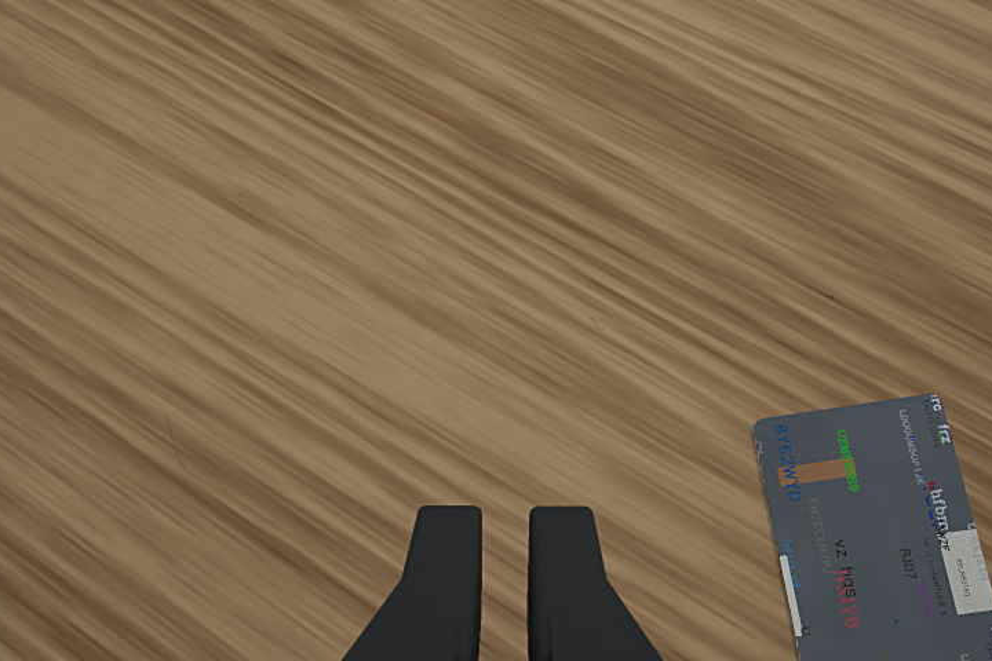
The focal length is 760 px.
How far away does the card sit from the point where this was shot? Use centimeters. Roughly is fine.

21 cm

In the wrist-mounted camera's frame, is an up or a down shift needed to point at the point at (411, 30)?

Up

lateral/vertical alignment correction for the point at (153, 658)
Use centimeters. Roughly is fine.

10 cm left, 9 cm down

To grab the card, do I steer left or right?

Right

